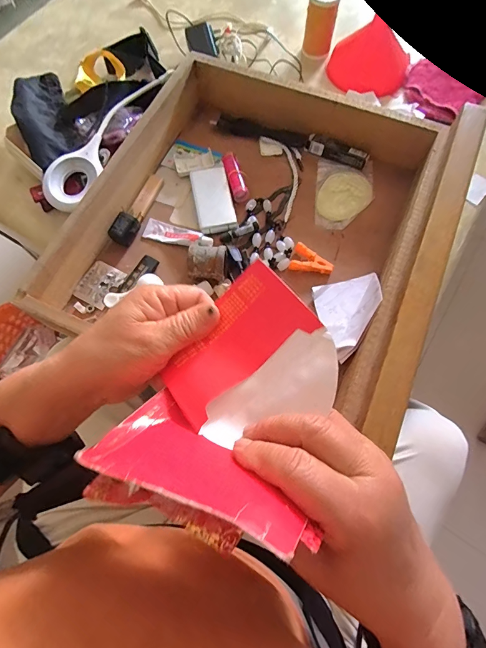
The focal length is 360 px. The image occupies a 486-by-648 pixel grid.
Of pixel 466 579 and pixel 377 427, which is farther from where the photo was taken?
pixel 466 579

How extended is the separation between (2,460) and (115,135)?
1.512ft

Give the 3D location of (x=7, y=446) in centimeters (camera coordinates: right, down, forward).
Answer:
(-15.4, 8.0, 23.4)

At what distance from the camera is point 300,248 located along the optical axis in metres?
0.466

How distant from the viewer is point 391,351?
33.0 centimetres

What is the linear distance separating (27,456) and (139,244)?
1.054 feet

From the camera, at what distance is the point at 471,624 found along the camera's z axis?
0.627ft

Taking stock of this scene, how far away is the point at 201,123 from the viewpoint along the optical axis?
565 millimetres

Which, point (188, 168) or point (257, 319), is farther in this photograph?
point (188, 168)

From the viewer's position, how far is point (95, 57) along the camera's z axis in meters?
0.604

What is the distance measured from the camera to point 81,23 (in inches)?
27.45

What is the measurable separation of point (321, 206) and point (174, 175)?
0.220 m

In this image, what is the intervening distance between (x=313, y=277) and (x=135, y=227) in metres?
0.253

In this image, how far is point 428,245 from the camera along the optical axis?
1.217ft

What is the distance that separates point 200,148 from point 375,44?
1.129 ft

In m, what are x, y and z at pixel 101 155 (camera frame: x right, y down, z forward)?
(-0.205, -0.244, 0.516)

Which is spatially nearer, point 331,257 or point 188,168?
point 331,257

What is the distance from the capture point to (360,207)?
50.3 cm

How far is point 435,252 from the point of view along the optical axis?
366 mm

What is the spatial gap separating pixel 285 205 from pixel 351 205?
93 millimetres

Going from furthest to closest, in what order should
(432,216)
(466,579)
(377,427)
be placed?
(466,579)
(432,216)
(377,427)

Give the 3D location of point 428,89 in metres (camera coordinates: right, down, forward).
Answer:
(0.316, -0.399, 0.608)

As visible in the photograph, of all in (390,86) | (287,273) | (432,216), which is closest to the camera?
(432,216)
